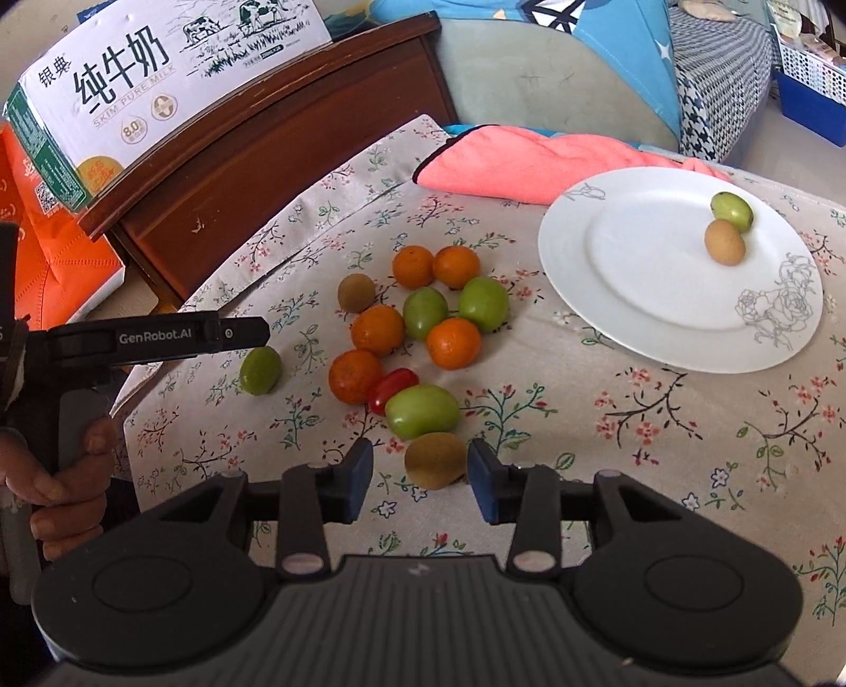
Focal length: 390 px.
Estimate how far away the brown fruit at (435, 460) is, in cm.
18.2
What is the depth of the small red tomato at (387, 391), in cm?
21.2
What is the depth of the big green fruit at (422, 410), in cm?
19.0
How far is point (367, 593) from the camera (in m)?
0.050
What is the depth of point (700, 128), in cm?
33.3
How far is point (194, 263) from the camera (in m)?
0.370
